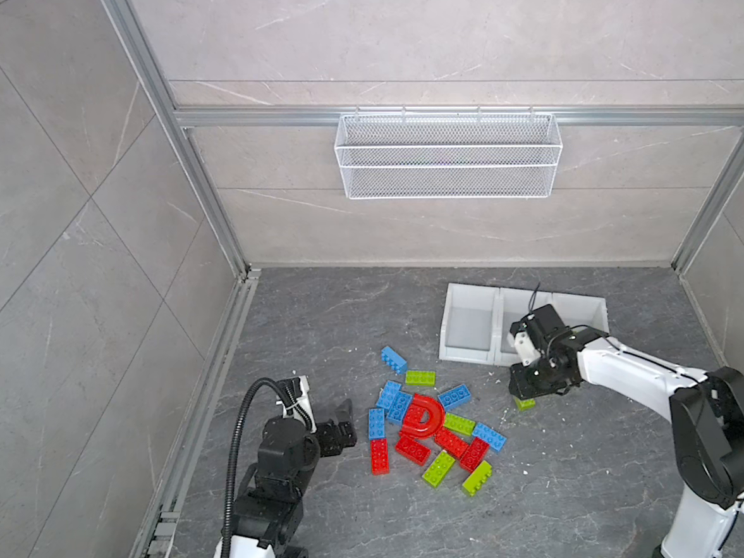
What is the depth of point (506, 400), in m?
0.984
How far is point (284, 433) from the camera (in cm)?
62.2
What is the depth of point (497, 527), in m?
0.822
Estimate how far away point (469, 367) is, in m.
1.034
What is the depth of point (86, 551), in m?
0.748
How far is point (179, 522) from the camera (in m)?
0.830
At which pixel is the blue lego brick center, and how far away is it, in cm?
(456, 396), 96.5 cm
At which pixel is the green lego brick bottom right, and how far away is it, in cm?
(478, 477), 84.8 cm
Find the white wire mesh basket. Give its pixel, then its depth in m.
(404, 145), 0.935 m
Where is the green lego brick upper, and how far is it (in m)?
(425, 379), 1.004 m
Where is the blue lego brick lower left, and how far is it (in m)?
(375, 417), 0.935 m
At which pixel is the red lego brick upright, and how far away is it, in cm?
(380, 452), 88.9 cm
